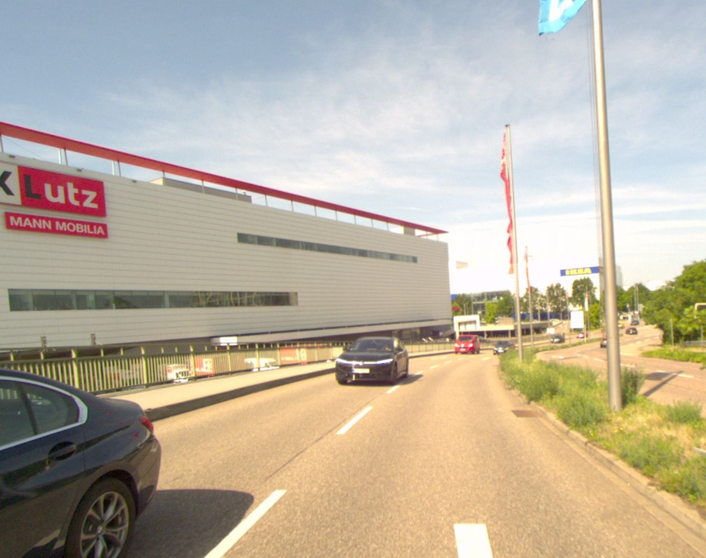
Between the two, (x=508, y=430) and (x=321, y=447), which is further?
(x=508, y=430)

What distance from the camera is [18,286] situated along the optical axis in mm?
62209

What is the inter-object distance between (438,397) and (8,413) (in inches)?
451

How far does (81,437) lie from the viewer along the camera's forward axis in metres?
3.53

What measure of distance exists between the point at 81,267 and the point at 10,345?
1163 cm

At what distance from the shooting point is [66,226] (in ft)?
218

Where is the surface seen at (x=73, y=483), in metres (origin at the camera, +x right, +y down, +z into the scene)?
(-1.64, 1.24, 3.23)

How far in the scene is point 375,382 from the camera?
15408mm

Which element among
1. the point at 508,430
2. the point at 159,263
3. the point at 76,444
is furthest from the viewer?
the point at 159,263

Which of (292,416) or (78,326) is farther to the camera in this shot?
(78,326)

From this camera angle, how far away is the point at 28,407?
3.23m

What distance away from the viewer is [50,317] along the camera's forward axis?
64.1m

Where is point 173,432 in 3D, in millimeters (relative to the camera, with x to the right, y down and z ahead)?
(-3010, 2704, 9207)

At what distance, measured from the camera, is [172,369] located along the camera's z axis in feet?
52.2

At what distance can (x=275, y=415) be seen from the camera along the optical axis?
10.8 meters

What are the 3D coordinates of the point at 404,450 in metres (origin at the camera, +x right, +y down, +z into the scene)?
(0.80, 2.52, 7.21)

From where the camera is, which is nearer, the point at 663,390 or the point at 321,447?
the point at 321,447

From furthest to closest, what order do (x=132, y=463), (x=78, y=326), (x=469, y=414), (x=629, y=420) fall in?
(x=78, y=326)
(x=469, y=414)
(x=629, y=420)
(x=132, y=463)

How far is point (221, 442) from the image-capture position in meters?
8.17

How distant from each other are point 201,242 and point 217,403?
71906 mm

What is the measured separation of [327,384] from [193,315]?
6443 cm

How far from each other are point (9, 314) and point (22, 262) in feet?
19.3

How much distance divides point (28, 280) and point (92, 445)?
6807cm
